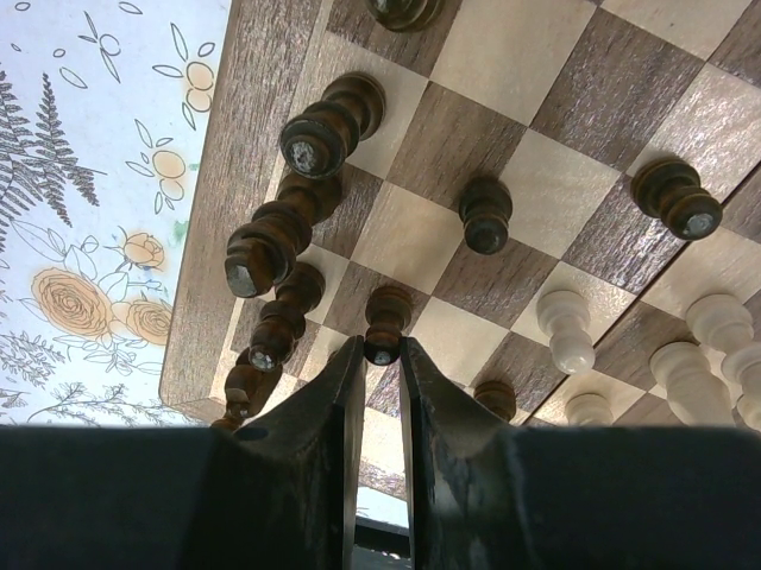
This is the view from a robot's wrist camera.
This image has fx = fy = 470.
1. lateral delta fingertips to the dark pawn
3 millimetres to the right
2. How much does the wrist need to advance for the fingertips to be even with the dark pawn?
15 millimetres
